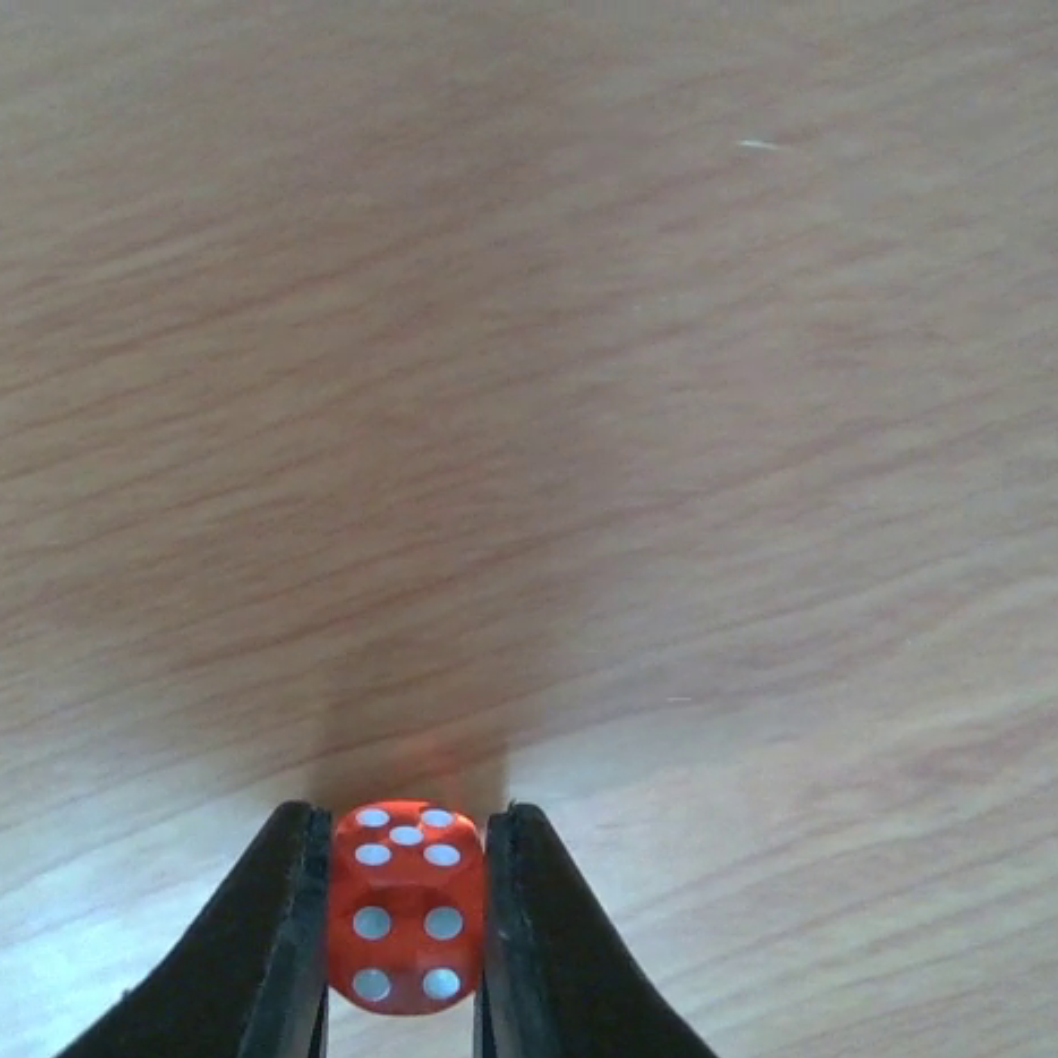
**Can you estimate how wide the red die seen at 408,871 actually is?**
I'd estimate 1.2 cm.

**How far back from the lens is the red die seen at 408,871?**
Estimated at 7.6 cm.

